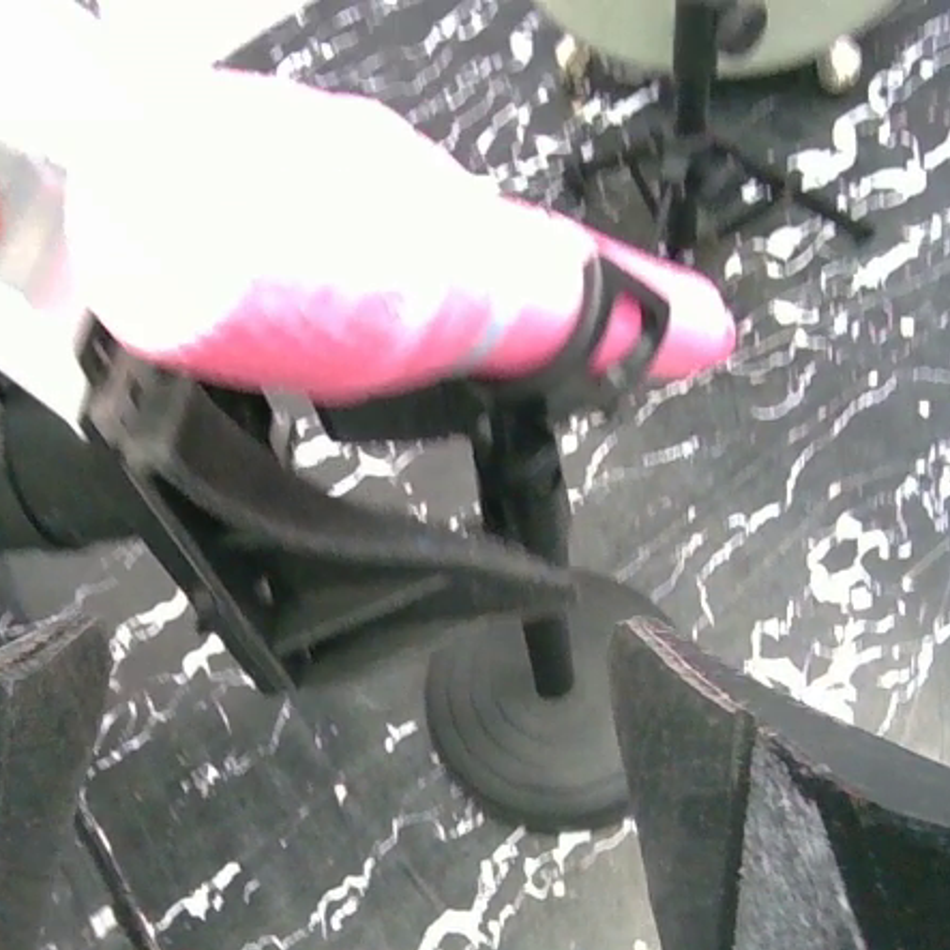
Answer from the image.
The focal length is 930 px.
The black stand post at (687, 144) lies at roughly 41.3 centimeters from the camera.
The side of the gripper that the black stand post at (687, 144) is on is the right.
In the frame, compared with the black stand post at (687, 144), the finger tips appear lower.
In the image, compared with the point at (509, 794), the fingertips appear higher.
